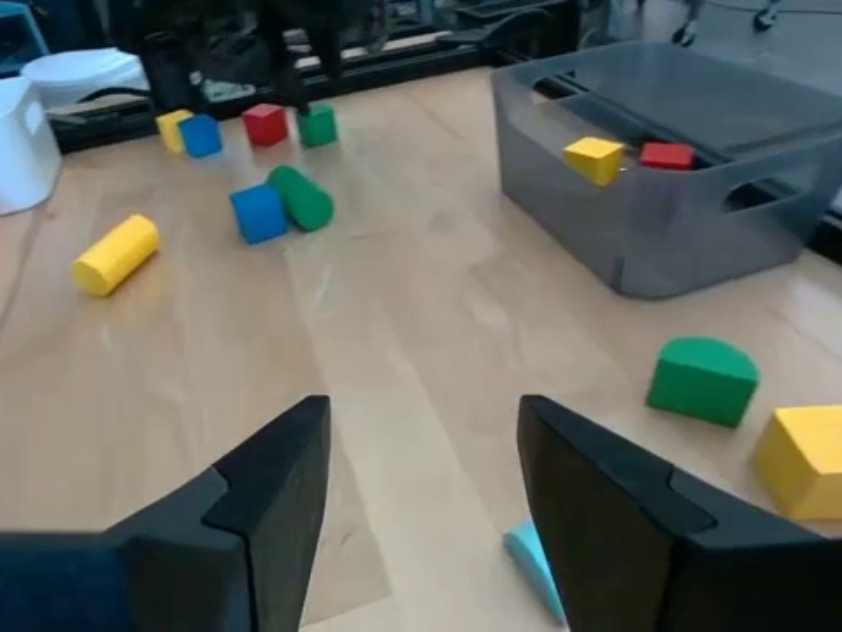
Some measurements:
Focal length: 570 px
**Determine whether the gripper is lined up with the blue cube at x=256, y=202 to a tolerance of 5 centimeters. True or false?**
false

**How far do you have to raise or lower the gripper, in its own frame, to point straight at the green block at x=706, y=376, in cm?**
down: 5.1 centimeters

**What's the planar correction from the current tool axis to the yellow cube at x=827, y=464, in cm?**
right: 15.0 centimeters / down: 6.1 centimeters

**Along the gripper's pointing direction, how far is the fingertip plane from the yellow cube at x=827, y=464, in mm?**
71 millimeters

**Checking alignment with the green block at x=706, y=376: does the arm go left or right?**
right

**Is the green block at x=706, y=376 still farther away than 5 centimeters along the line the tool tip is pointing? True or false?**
true

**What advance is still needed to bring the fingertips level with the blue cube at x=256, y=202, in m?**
0.310 meters

